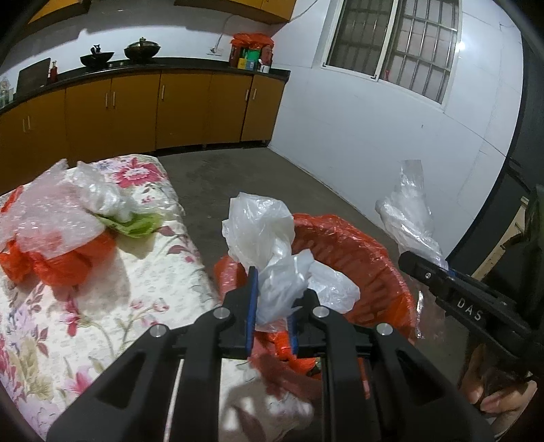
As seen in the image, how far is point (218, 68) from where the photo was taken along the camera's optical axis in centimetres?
128.6

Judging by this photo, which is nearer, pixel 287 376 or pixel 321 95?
pixel 287 376

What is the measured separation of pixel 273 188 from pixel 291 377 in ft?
4.563

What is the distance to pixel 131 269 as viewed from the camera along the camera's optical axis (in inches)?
7.71

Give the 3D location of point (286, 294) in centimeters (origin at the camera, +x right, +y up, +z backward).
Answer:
(0.8, -3.6, -9.8)

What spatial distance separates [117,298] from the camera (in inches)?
6.46

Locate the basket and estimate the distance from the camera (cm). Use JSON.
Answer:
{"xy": [357, 258], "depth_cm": 34.8}

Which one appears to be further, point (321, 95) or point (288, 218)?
point (321, 95)

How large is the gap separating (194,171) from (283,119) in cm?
103.0

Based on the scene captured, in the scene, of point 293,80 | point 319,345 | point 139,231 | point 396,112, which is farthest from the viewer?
point 293,80

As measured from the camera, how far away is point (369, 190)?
54.52 inches

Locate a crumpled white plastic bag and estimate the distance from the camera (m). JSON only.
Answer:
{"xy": [262, 238], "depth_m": 0.123}

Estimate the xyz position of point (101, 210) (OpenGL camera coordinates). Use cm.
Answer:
(-20.1, 1.4, -18.8)

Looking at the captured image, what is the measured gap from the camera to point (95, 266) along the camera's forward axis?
0.584 ft

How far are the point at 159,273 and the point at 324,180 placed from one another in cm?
165.0

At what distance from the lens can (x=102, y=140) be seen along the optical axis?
3.542 feet

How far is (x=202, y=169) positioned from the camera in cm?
149.2

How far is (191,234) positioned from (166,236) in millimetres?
765

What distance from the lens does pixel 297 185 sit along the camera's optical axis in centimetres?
159.5
